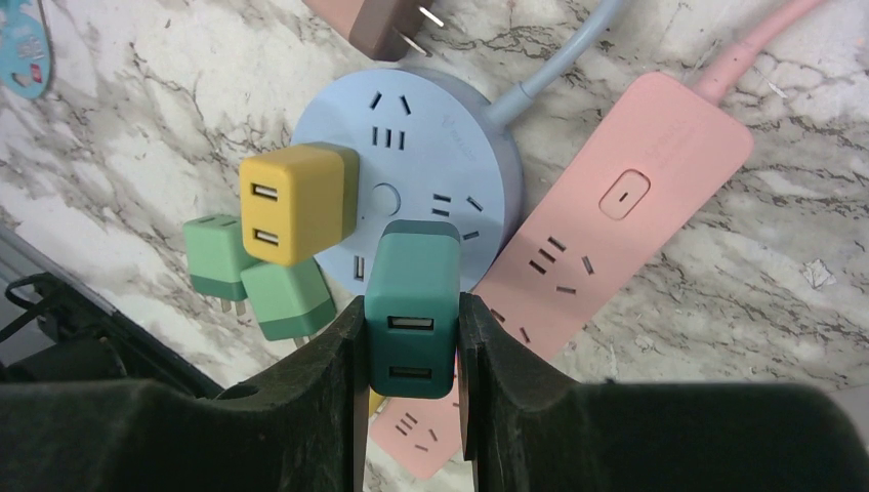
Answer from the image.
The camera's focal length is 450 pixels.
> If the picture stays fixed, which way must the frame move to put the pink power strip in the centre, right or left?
right
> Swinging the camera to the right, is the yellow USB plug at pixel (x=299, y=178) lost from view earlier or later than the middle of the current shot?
earlier
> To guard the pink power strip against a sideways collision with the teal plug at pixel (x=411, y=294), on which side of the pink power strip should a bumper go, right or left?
left
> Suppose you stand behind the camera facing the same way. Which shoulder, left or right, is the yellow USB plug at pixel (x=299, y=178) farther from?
right
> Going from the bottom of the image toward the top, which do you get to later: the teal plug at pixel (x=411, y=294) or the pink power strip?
the pink power strip
